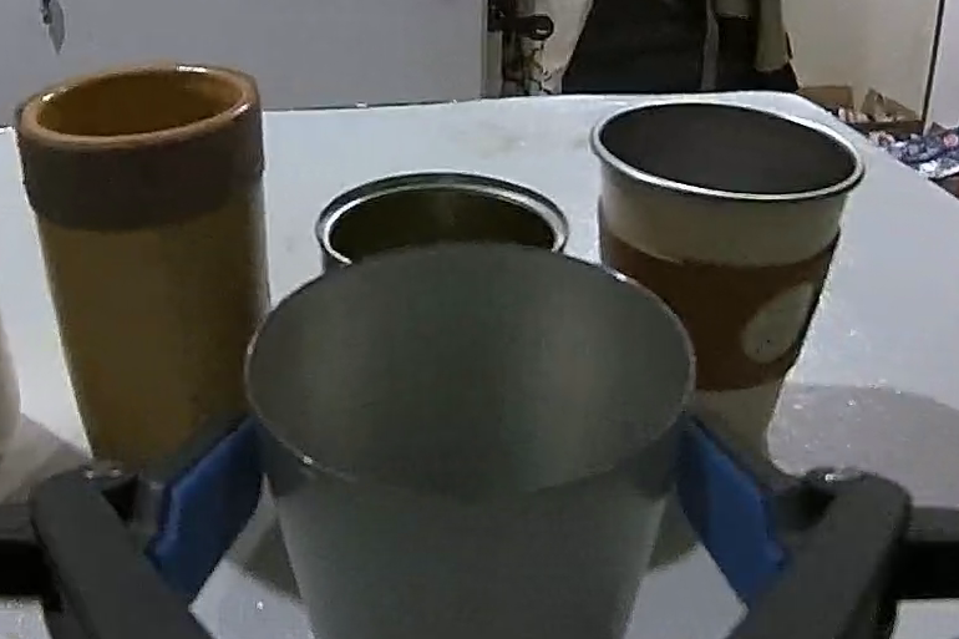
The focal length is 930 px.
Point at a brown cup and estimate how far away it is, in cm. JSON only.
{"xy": [147, 273], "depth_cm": 23.9}
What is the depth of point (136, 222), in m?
0.232
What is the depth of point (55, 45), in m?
1.117
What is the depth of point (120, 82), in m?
0.270
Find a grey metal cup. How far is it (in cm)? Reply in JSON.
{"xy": [465, 460], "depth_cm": 16.8}
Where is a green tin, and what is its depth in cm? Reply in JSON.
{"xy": [440, 217], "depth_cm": 28.5}
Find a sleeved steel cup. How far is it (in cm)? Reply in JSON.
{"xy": [726, 260], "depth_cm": 24.6}
